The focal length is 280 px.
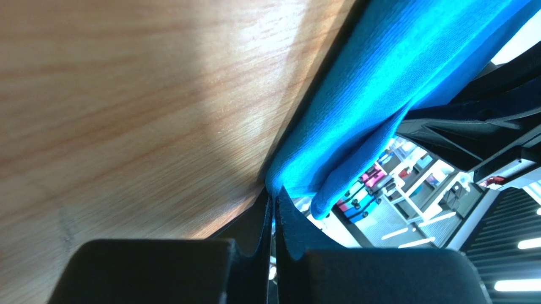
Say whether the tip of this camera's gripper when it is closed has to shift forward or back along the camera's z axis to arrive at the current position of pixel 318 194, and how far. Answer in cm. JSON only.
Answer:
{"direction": "forward", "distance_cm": 2.4}

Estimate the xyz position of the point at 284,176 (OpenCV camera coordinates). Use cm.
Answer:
(0.4, 0.9, 12.0)

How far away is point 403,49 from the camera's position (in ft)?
0.25

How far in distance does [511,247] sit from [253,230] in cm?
443.7

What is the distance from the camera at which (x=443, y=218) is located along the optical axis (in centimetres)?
407.7

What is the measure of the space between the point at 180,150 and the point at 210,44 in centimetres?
2.6

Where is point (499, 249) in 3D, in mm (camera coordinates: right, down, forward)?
(2803, 1178, 3380)

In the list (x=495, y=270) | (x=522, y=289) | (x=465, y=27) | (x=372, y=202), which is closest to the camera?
(x=465, y=27)

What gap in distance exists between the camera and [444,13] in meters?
0.07

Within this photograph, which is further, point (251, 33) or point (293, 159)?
point (293, 159)

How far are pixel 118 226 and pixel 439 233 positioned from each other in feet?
15.76

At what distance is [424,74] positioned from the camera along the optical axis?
10.4cm

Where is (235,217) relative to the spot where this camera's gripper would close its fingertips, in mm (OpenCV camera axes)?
(-23, 19, 19)

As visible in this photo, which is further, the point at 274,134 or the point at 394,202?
the point at 394,202

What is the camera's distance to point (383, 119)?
0.422 ft

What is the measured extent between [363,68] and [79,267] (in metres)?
0.07

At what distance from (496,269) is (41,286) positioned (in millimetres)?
4309

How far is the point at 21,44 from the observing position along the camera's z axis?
2.3cm

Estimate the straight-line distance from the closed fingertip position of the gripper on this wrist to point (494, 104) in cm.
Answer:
15.3

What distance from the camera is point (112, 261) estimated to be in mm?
31

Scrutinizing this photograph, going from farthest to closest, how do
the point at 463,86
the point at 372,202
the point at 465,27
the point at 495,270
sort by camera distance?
the point at 372,202
the point at 495,270
the point at 463,86
the point at 465,27

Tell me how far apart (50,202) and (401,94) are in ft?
0.37

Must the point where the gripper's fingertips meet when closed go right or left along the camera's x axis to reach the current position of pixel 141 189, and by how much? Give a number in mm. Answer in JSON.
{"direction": "left", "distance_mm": 28}

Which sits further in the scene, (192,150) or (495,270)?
(495,270)

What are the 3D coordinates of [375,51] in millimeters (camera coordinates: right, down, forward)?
(26, -27, 71)

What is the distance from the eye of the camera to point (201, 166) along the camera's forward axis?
0.230ft

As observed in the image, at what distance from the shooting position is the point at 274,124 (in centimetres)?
8.1
